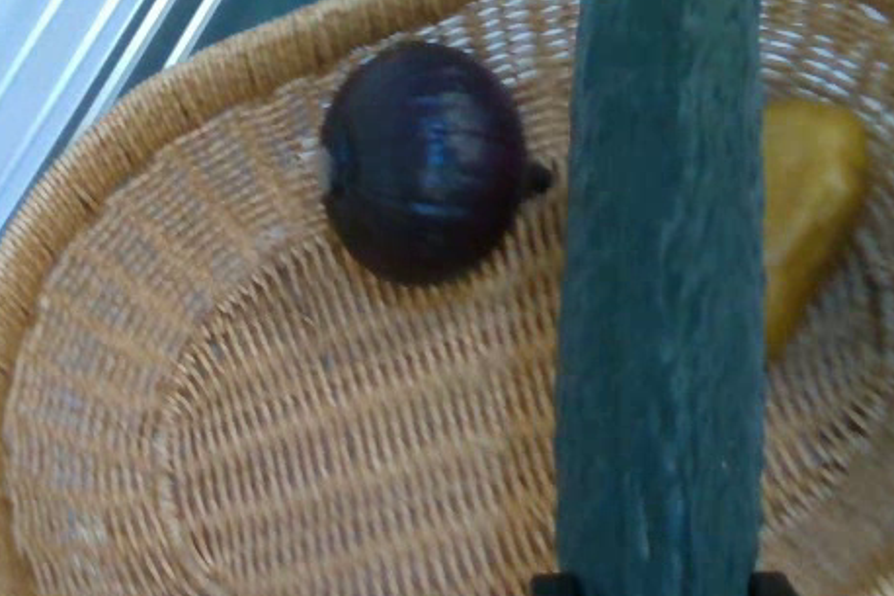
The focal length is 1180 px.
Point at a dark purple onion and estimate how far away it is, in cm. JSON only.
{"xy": [432, 172], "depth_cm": 39.1}
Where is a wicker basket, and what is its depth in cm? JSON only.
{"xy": [250, 468], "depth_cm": 44.7}
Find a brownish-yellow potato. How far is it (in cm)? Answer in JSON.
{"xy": [814, 139], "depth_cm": 37.4}
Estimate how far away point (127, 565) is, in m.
0.435
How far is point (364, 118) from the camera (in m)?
0.396
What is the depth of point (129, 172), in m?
0.436
